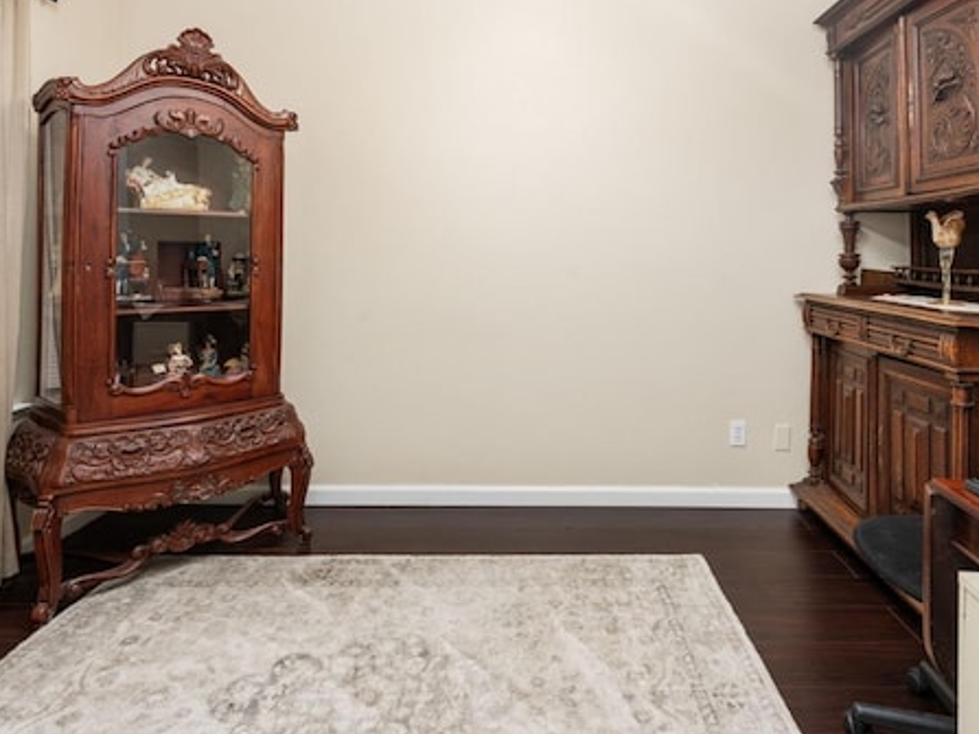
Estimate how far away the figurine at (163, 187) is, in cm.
237.7
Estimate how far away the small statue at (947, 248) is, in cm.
230.9
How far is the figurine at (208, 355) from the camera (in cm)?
245.1
